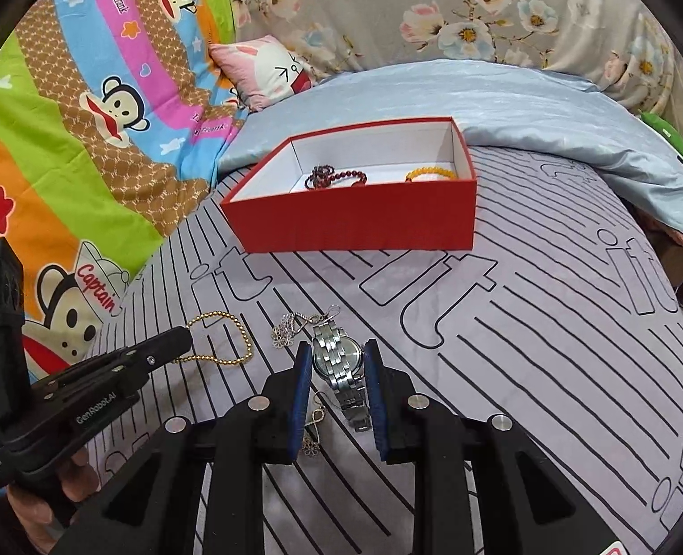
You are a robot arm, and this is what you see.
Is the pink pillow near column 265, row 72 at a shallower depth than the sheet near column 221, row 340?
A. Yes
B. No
B. No

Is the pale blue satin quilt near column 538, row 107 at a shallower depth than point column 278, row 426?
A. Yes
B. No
B. No

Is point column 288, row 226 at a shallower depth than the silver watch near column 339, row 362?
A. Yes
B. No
B. No

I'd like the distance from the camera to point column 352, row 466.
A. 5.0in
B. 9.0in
A. 5.0in

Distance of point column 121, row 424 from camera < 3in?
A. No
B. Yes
A. No

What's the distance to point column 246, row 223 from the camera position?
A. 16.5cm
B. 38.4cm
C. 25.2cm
C. 25.2cm

